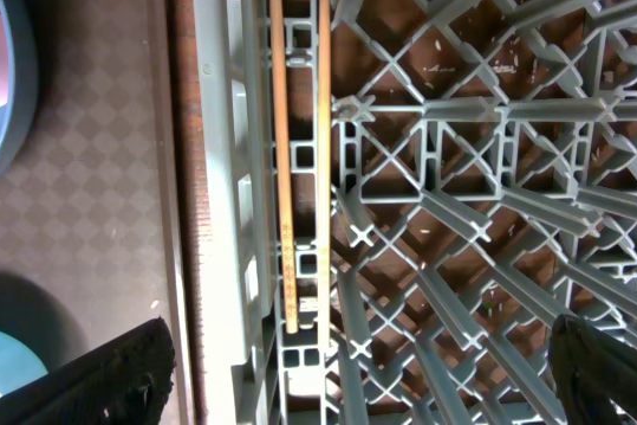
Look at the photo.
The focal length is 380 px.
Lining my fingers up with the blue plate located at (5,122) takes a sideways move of 160 millimeters left.
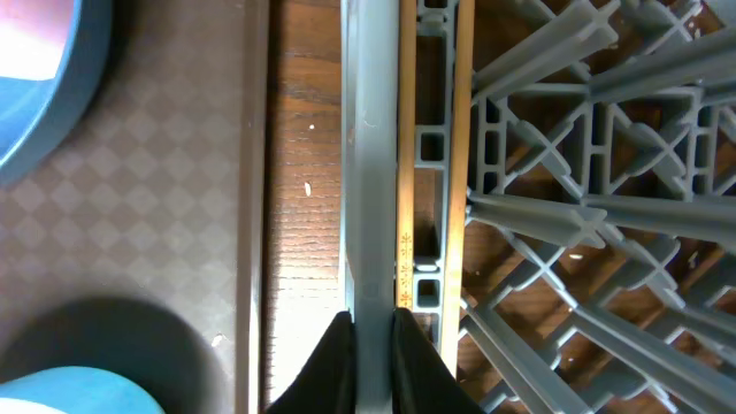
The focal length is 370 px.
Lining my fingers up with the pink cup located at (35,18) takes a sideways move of 145 millimeters left.
